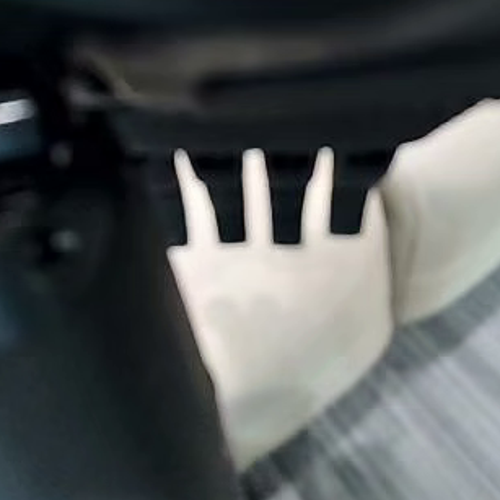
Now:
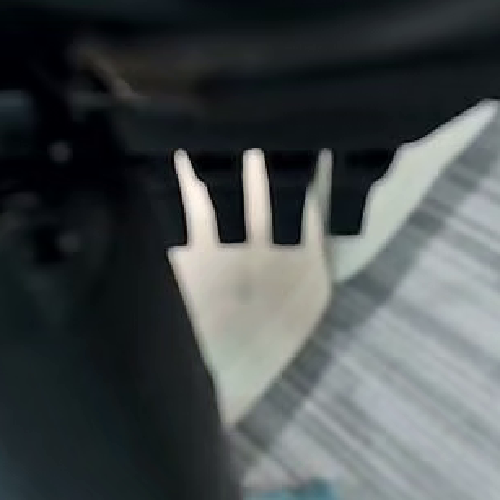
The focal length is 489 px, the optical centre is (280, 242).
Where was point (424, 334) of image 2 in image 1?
[490, 398]
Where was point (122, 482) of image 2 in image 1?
on the gripper
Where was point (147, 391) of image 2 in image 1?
on the gripper
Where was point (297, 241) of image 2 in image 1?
on the gripper
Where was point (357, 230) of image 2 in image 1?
on the gripper
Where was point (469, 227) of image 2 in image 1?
out of view
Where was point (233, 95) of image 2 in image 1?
on the gripper
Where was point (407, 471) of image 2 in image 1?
out of view
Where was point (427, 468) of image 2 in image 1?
out of view
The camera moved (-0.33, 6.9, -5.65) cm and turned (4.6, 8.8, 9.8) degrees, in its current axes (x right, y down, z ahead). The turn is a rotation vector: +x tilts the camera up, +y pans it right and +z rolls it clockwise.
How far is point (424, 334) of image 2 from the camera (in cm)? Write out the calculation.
Match in image 1: (490, 398)
Lens distortion: small
With the camera's turn undone = (490, 398) rotated by (-4.6, -8.8, -9.8) degrees = (436, 401)
Shift in y = 401 − 334 = 67 px
Pixels from centre = 401 − 242 = 159 px
Depth = (focal length × move down − pixels from centre × move ahead) ÷ shift = (489 × 6.9 − 159 × (-5.65)) ÷ 67 = (3374.1 − (-898.35)) ÷ 67 = 4272.45 ÷ 67 = 63.8 cm
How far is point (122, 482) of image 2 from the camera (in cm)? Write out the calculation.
Match in image 1: it moves with the camera, so can't triangulate
Depth ≈ 8.0 cm
